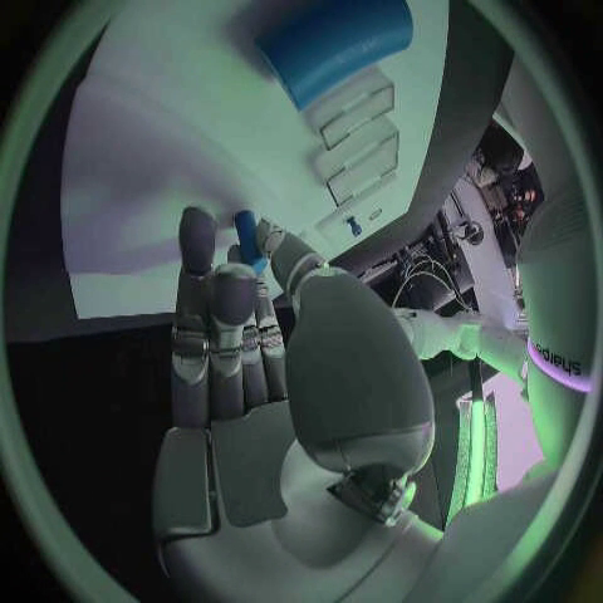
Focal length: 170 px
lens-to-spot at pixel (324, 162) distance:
0.10 m.
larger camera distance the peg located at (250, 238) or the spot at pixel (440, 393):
The spot at pixel (440, 393).
